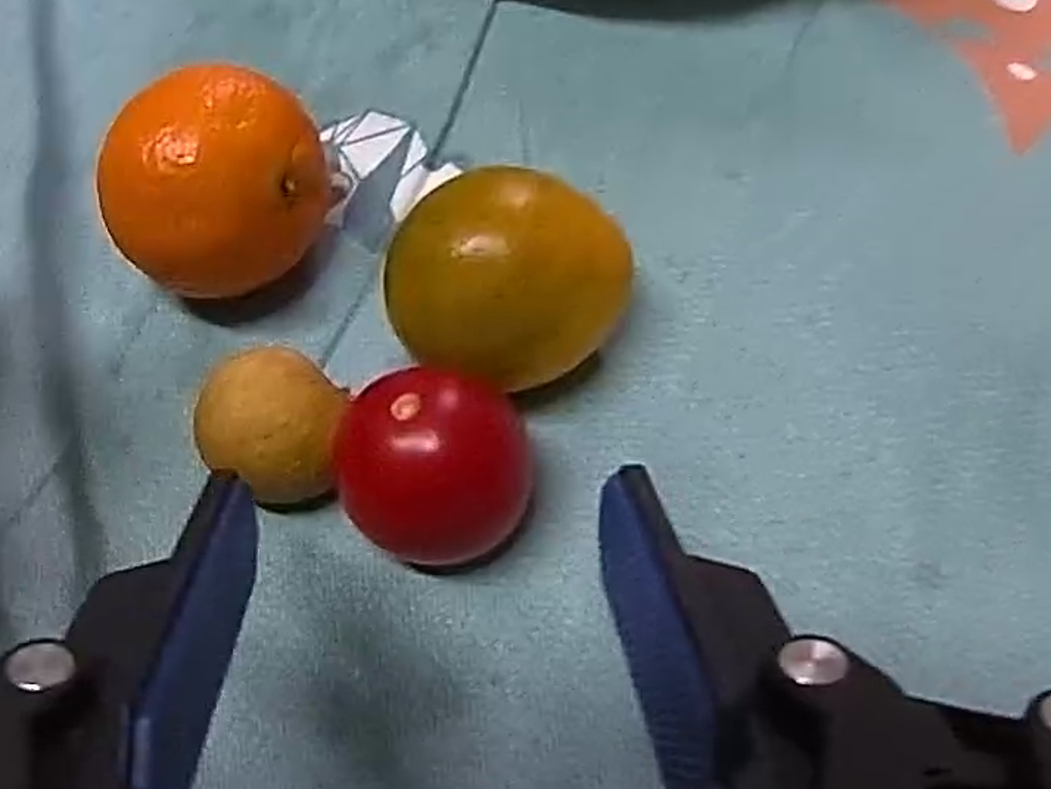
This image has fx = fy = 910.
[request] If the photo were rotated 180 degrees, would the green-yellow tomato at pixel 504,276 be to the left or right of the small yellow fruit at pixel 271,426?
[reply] left
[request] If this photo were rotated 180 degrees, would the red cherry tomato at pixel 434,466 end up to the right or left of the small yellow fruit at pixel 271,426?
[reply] left
